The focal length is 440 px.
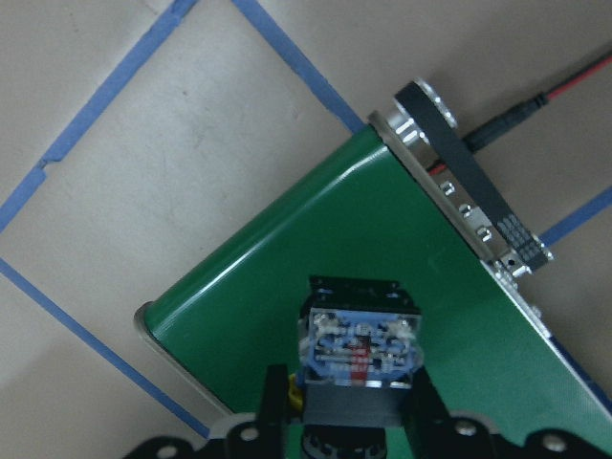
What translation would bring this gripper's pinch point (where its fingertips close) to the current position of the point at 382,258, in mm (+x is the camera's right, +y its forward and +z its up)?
(21, 40, 45)

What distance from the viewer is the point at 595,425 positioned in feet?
0.737

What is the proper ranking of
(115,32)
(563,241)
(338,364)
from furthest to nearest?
(563,241)
(115,32)
(338,364)

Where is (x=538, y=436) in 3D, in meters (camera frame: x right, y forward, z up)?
(0.054, 0.104, -0.048)

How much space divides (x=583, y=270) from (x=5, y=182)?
368mm

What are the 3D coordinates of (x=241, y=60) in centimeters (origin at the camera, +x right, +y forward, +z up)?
(-3.7, 24.5, 9.4)

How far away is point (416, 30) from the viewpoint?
0.232m

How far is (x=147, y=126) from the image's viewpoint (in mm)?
263

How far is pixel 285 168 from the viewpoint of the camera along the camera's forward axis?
0.863 feet

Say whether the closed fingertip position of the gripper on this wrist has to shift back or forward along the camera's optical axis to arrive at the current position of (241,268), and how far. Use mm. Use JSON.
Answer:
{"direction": "forward", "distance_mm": 46}

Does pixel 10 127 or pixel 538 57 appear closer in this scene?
pixel 538 57

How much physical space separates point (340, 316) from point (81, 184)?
21.4 cm

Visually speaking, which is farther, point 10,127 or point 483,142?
point 10,127

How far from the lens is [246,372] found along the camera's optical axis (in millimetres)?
227

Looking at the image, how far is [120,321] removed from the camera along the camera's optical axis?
1.031 ft

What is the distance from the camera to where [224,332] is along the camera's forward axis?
0.219m

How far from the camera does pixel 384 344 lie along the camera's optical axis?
0.463ft

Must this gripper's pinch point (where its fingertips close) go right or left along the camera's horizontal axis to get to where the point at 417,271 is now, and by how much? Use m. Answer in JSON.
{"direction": "right", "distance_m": 0.037}

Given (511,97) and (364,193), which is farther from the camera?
(511,97)

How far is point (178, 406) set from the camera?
1.109 ft

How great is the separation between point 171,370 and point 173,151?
16.3cm

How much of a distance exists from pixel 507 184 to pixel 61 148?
268 millimetres

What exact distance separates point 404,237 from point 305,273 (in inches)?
1.87

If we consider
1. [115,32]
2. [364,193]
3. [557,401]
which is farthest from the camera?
[115,32]

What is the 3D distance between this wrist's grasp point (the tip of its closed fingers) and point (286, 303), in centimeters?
6.0

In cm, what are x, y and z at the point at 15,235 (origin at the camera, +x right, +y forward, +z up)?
(-19.6, 29.6, -0.3)

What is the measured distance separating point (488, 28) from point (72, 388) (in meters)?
0.374
